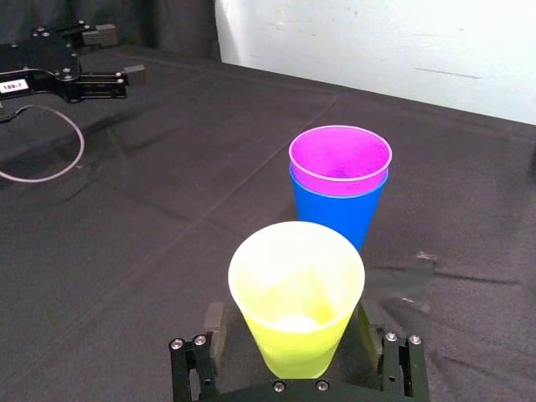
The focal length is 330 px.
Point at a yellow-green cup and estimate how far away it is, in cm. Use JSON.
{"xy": [296, 274], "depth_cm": 18.9}
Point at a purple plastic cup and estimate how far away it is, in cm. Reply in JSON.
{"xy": [341, 161], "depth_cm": 24.6}
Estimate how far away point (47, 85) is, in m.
0.30
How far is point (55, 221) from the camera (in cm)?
31.7
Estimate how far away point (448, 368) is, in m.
0.20
